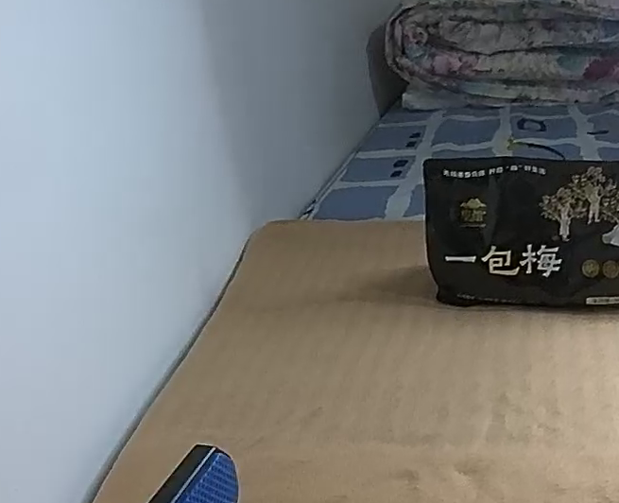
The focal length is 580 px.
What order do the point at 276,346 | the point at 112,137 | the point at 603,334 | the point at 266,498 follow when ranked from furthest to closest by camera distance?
the point at 276,346, the point at 112,137, the point at 603,334, the point at 266,498

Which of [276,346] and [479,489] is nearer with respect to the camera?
[479,489]

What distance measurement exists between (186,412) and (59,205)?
0.21m

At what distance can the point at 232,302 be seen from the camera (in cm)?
66.5

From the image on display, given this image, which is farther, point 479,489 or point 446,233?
point 446,233

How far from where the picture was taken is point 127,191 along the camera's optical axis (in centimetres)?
54.5

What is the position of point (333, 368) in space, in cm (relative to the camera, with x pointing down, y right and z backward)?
(10.5, 2.0, -52.5)

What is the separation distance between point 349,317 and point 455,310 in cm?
10.8

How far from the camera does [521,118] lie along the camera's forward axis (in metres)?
1.12

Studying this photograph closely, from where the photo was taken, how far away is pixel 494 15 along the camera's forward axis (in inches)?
44.50

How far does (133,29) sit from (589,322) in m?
0.53

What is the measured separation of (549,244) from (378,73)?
35.89 inches

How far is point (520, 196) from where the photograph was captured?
0.51 meters

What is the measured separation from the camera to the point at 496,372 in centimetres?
46.9

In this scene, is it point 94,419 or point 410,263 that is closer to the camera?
point 94,419

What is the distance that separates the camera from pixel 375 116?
130.4 centimetres

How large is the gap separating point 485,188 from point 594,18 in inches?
32.16

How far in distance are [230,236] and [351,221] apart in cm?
19.8

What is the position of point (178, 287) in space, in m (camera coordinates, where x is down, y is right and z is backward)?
(0.037, -0.144, -0.621)

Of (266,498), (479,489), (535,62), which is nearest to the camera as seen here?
(479,489)

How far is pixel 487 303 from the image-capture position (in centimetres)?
56.0

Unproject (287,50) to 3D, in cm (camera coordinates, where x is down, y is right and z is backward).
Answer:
(-30.8, -4.5, -87.0)

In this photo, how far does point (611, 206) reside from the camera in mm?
476
